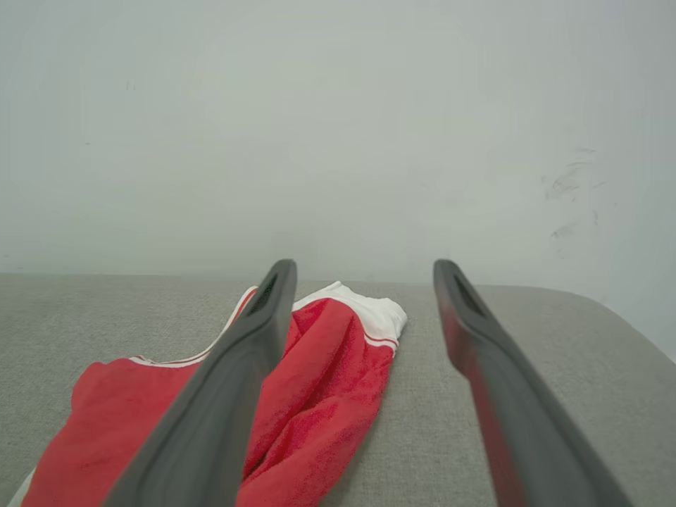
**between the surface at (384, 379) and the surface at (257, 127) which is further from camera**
surface at (257, 127)

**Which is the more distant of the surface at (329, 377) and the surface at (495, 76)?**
surface at (495, 76)

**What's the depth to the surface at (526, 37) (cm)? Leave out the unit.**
48.3

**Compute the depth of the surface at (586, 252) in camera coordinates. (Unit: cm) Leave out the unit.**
60.2

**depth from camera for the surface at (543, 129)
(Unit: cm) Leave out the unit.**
53.0

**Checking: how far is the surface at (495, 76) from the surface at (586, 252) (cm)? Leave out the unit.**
36.1

